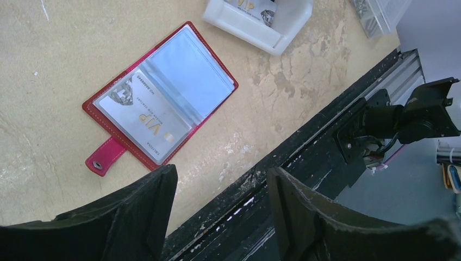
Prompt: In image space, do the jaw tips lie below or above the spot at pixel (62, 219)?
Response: Above.

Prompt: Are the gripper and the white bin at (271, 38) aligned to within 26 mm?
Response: No.

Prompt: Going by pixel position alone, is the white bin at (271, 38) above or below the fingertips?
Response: Above.

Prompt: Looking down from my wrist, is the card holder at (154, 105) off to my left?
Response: Yes.

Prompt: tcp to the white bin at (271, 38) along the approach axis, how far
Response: 21.3 cm.

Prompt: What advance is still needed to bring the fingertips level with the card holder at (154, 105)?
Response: 11.5 cm.

